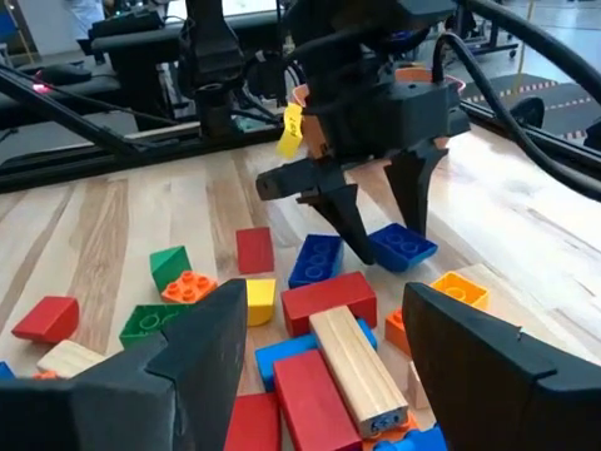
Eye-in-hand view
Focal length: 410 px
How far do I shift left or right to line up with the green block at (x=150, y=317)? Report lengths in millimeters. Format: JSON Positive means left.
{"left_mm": 112}
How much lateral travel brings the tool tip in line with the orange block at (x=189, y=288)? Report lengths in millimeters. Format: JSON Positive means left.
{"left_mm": 89}
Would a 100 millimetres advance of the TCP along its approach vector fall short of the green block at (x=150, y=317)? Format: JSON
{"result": true}
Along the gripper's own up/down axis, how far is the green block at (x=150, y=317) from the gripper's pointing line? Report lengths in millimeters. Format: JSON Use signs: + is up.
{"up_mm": -105}
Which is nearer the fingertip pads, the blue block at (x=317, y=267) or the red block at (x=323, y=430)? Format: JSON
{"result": "red block"}
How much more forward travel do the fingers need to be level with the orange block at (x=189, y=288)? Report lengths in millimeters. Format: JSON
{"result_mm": 177}
